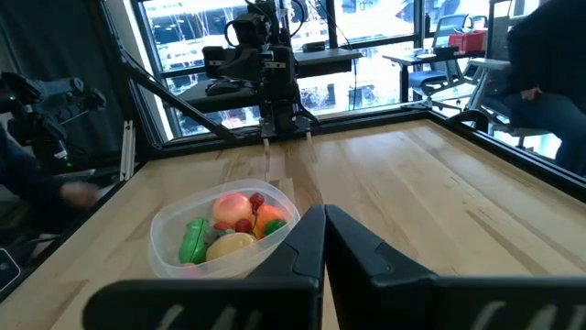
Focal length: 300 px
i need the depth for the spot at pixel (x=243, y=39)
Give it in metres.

0.559 metres, roughly.

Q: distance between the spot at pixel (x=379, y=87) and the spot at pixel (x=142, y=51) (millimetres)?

Roughly 2534 millimetres.

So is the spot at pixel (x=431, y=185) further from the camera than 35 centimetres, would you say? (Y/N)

Y.

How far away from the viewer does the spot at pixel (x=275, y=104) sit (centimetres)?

I'd estimate 72.6 centimetres.

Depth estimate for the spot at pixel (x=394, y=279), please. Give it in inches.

Maybe 2.3 inches.

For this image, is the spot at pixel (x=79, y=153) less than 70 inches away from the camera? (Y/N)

Y.

